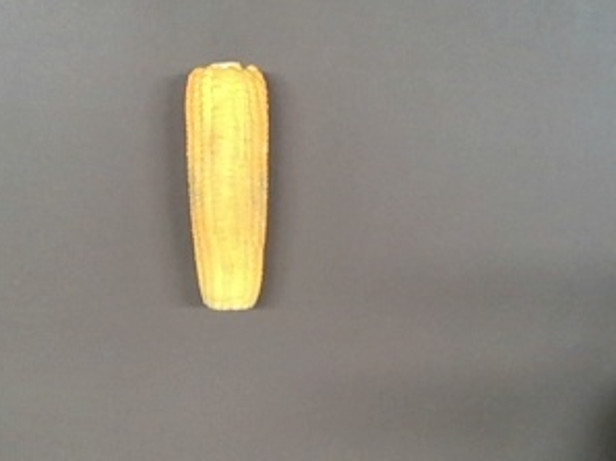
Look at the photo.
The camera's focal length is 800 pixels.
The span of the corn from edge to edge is 4.8 cm.
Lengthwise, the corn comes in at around 15.2 cm.
